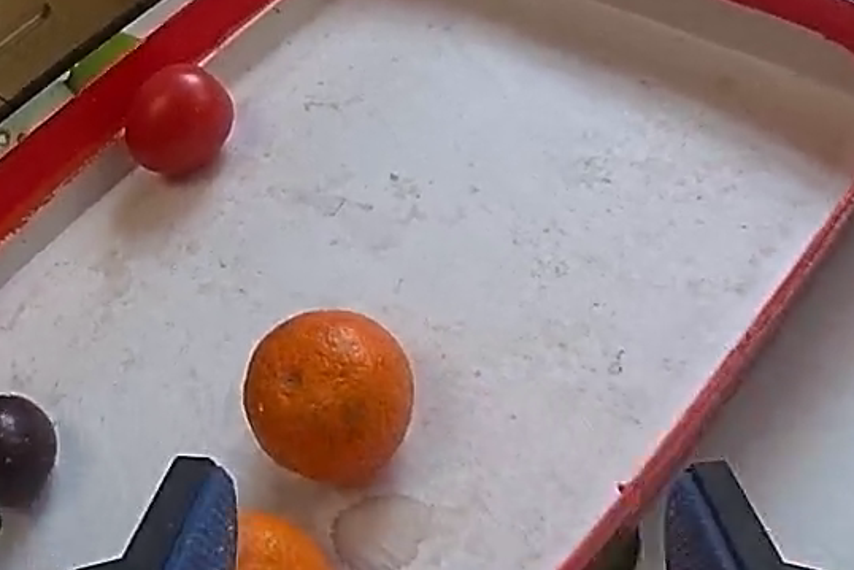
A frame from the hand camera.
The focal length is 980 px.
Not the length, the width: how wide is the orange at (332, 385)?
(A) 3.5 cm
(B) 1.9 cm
(A) 3.5 cm
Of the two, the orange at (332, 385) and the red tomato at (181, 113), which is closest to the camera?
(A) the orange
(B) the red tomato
(A) the orange
